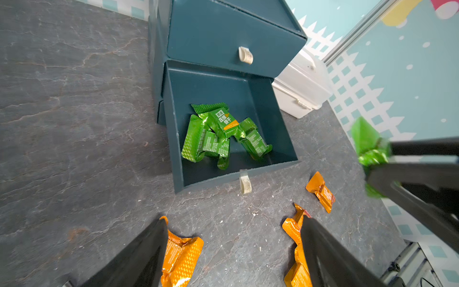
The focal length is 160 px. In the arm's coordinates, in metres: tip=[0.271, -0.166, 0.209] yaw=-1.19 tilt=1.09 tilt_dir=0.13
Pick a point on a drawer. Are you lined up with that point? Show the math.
Drawer: at (209, 29)
Where the gripper would land, going straight down: (177, 241)
Gap right in the image: about -0.030 m, after correcting for the viewing angle (in raw pixels, the point is right of the landing spot)
Gap up in the image: about 0.188 m
Image right, in the arm's axes = (cos(yaw), sin(yaw)) = (cos(-1.19), sin(-1.19)) = (0.372, -0.928)
Image up, in the arm's axes = (-sin(yaw), cos(yaw)) = (0.928, 0.372)
Move = gap right * image right + gap up * image up = -0.030 * (0.372, -0.928) + 0.188 * (0.928, 0.372) = (0.163, 0.098) m
New position = tip + move = (0.271, -0.166) + (0.163, 0.098) = (0.434, -0.068) m
Distance to move = sqrt(0.163^2 + 0.098^2) = 0.190 m
Lined up (within 0.02 m)? 0.190 >= 0.02, so no
